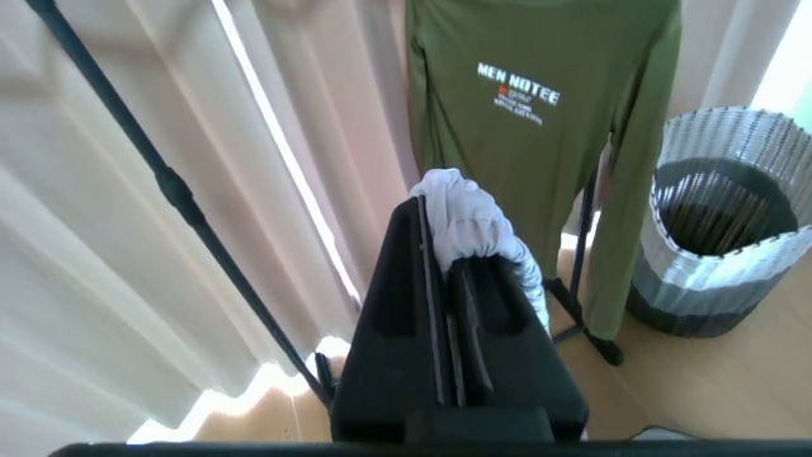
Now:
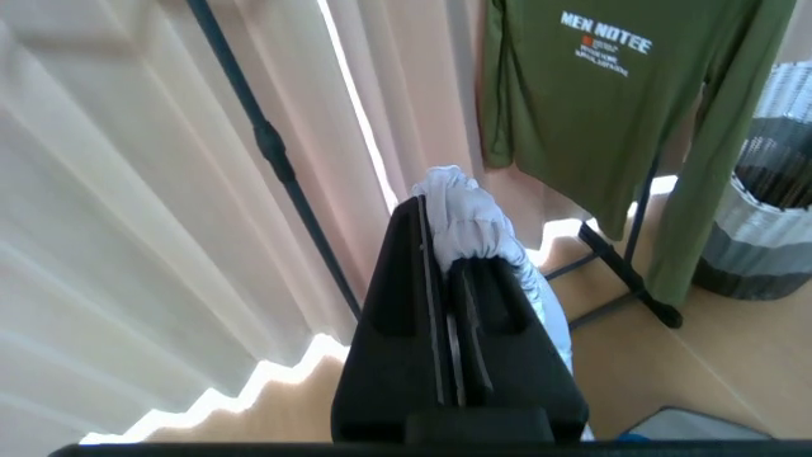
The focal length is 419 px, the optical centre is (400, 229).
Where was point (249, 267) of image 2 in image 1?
[183, 300]
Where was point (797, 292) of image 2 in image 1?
[732, 331]
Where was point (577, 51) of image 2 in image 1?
[496, 99]
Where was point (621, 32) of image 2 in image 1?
[532, 83]
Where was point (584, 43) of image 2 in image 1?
[501, 92]
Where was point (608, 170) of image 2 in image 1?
[533, 214]
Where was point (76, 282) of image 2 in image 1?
out of view
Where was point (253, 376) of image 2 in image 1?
[195, 406]
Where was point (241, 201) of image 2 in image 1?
[173, 235]
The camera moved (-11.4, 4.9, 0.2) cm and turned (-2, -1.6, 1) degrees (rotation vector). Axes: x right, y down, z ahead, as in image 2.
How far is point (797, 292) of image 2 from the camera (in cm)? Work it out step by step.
Same point in image 1: (732, 331)
Lens distortion: too large to triangulate
Depth ~ 103.8 cm
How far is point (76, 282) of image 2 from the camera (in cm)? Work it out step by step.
Same point in image 1: out of view, so can't triangulate
Depth ~ 78.2 cm
